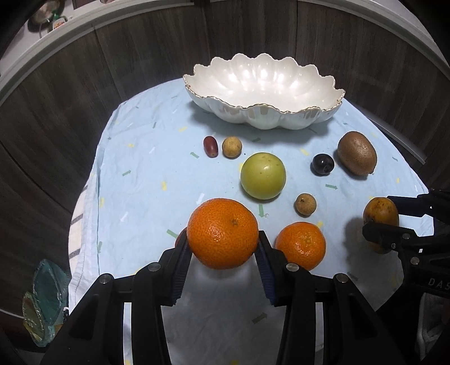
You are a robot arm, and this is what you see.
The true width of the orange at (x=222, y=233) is 43 mm.
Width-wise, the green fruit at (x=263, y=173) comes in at 45 mm.
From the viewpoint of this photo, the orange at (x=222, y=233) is 91 mm away.
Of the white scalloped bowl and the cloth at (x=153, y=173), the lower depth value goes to the cloth.
